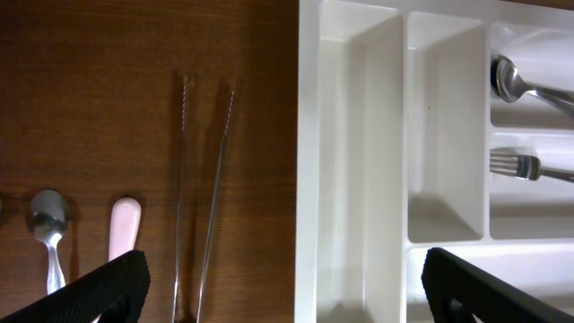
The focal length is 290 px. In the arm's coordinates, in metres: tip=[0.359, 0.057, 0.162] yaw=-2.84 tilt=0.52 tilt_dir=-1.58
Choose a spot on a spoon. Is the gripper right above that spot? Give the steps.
Spoon: pixel (508, 84)
Spot straight below the gripper: (253, 207)
Gap right in the picture: about 0.257 m
Gap up in the picture: about 0.123 m
Picture right, in the arm's axes = (cos(yaw), sin(yaw)) = (cos(-2.84), sin(-2.84)) = (-0.955, -0.297)
Picture up, in the arm's axes = (-sin(yaw), cos(yaw)) = (0.297, -0.955)
Move = gap right * picture right + gap up * picture up = 0.257 * (-0.955, -0.297) + 0.123 * (0.297, -0.955) = (-0.209, -0.194) m
Goal = tip + move = (0.359, 0.057) + (-0.209, -0.194) = (0.150, -0.137) m
Length of the move = sqrt((-0.209)^2 + (-0.194)^2) = 0.285 m
Lined up (within 0.02 m)? 0.285 >= 0.02, so no
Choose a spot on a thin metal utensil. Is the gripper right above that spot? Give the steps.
Thin metal utensil: pixel (224, 138)
Spot straight below the gripper: (253, 207)
Gap right in the picture: about -0.026 m
Gap up in the picture: about 0.061 m
Picture right, in the arm's axes = (cos(yaw), sin(yaw)) = (cos(-2.84), sin(-2.84)) = (-0.955, -0.297)
Picture up, in the arm's axes = (-sin(yaw), cos(yaw)) = (0.297, -0.955)
Move = gap right * picture right + gap up * picture up = -0.026 * (-0.955, -0.297) + 0.061 * (0.297, -0.955) = (0.043, -0.051) m
Goal = tip + move = (0.359, 0.057) + (0.043, -0.051) = (0.402, 0.006) m
Length of the move = sqrt(0.043^2 + (-0.051)^2) = 0.067 m
Lined up (within 0.02 m)? 0.067 >= 0.02, so no
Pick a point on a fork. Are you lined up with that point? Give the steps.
Fork: pixel (521, 166)
Spot straight below the gripper: (253, 207)
Gap right in the picture: about 0.276 m
Gap up in the picture: about 0.040 m
Picture right, in the arm's axes = (cos(yaw), sin(yaw)) = (cos(-2.84), sin(-2.84)) = (-0.955, -0.297)
Picture up, in the arm's axes = (-sin(yaw), cos(yaw)) = (0.297, -0.955)
Move = gap right * picture right + gap up * picture up = 0.276 * (-0.955, -0.297) + 0.040 * (0.297, -0.955) = (-0.252, -0.120) m
Goal = tip + move = (0.359, 0.057) + (-0.252, -0.120) = (0.107, -0.063) m
Length of the move = sqrt((-0.252)^2 + (-0.120)^2) = 0.279 m
Lined up (within 0.02 m)? 0.279 >= 0.02, so no
